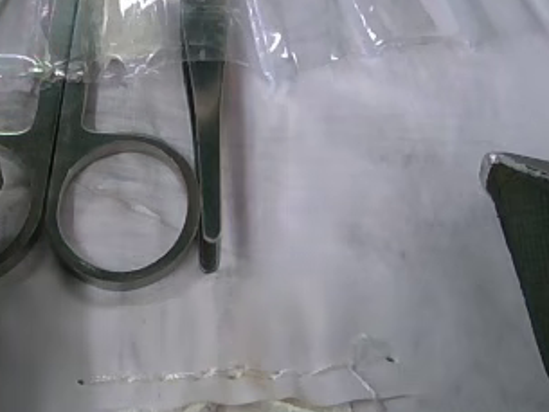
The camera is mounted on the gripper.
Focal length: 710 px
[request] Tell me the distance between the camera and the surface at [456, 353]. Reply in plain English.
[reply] Approximately 3.5 inches.
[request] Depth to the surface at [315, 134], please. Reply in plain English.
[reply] About 4.3 inches from the camera.
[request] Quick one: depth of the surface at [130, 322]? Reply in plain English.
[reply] Close to 3.5 inches.
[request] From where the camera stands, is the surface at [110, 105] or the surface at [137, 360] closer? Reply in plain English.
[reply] The surface at [137, 360] is closer to the camera.
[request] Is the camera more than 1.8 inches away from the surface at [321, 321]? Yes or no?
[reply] Yes.
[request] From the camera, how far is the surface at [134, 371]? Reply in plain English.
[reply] I'd say 3.4 inches.
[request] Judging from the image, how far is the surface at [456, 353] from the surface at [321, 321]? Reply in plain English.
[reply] My estimate is 0.6 inches.
